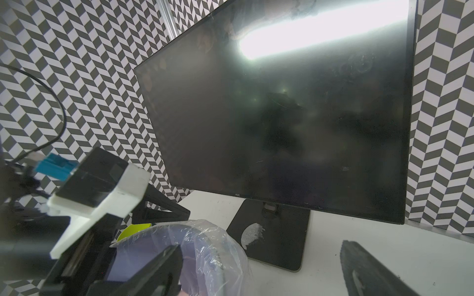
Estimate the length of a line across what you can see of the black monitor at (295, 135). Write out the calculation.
Actual span ≈ 55.9 cm
Endpoints: (156, 135), (408, 135)
Span in the image = 408 - 156 = 252 px
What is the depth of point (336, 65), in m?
0.22
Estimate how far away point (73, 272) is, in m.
0.15
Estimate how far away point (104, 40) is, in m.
0.53
